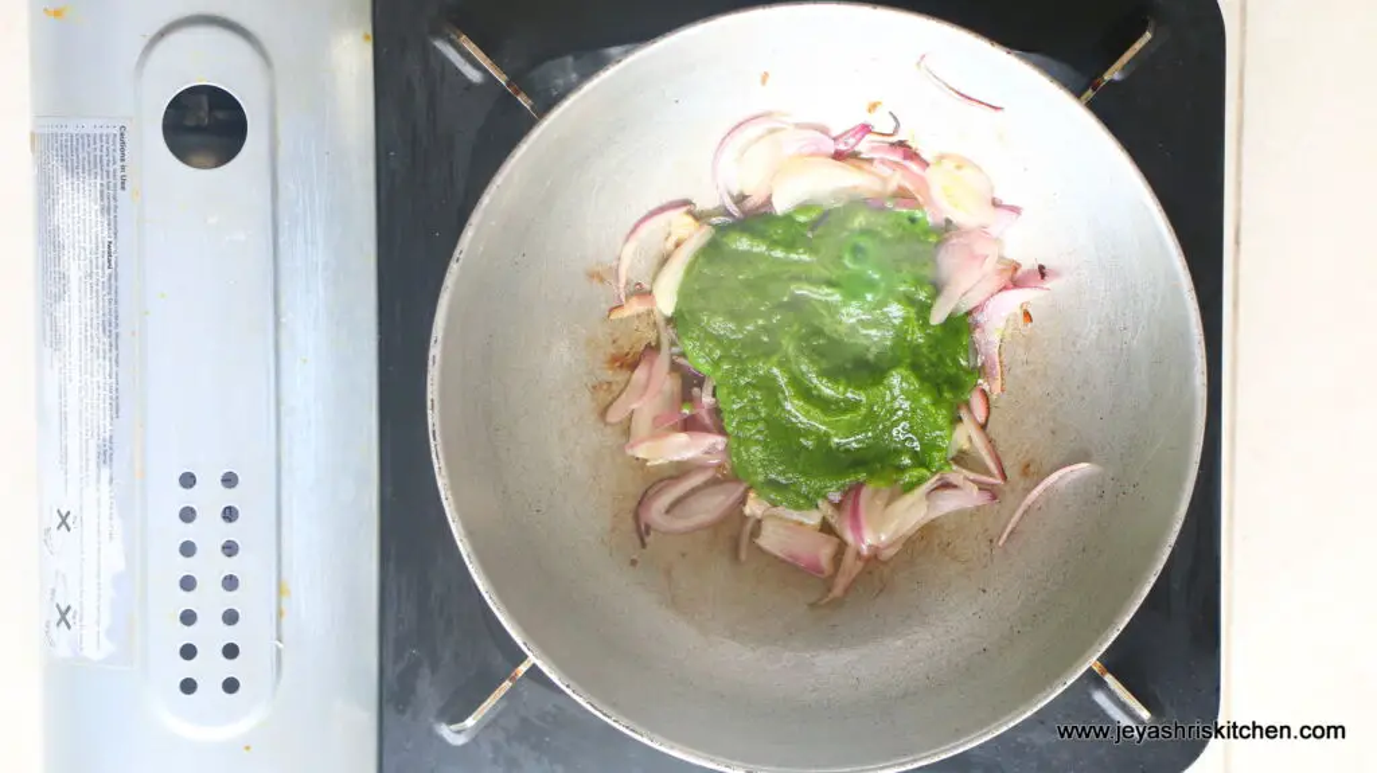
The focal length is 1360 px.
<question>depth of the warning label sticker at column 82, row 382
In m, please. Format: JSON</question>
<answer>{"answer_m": 0.389}</answer>
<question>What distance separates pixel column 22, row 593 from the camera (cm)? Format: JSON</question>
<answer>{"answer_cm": 39.4}</answer>
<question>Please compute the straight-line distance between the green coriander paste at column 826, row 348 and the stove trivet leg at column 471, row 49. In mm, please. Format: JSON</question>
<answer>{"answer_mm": 131}</answer>
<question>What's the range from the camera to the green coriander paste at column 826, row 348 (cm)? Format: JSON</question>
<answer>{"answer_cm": 39.0}</answer>
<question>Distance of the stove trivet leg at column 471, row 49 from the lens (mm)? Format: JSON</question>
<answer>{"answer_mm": 383}</answer>
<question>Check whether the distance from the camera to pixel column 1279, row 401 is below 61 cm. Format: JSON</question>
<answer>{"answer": true}</answer>
